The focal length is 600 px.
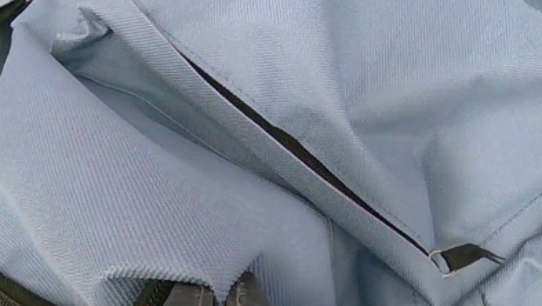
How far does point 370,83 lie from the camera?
11.07 inches

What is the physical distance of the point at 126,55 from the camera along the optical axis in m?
0.246

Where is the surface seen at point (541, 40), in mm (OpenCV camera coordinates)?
(130, -53, 302)

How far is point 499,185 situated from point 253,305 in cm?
21.2

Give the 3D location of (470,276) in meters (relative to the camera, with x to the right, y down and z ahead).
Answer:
(0.094, 0.059, 0.282)

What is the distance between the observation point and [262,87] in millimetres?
250

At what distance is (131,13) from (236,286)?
159 millimetres

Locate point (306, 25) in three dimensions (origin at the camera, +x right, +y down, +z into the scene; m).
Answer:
(0.014, -0.053, 0.259)

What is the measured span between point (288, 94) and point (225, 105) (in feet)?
0.095

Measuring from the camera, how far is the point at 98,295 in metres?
0.135

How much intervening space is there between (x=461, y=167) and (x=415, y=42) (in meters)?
0.064

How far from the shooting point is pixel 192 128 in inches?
9.63

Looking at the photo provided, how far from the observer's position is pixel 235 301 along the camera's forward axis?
4.49 inches

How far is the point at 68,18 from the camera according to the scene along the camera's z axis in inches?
10.35

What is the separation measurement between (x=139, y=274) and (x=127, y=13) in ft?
0.476

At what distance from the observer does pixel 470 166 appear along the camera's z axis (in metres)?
0.293

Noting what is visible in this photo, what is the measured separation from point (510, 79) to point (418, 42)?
0.047 m

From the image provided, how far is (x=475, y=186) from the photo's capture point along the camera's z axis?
0.290 metres
